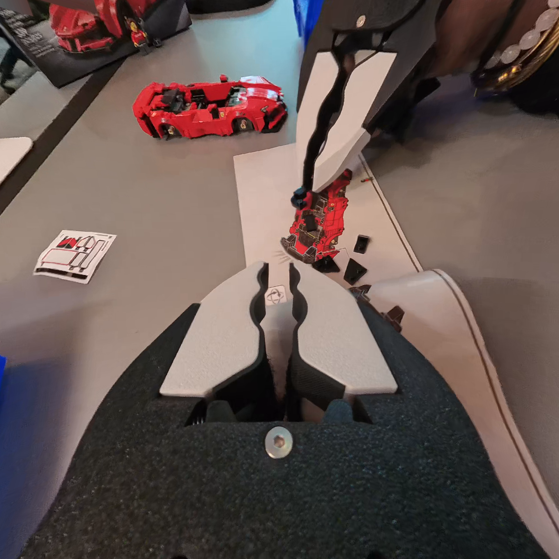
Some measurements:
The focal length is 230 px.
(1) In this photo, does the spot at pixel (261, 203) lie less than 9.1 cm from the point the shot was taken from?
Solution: No.
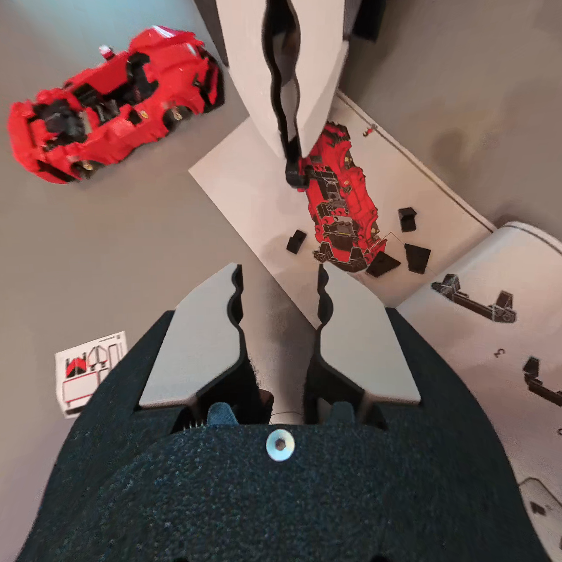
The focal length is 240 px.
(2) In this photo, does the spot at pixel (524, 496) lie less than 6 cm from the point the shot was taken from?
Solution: No.
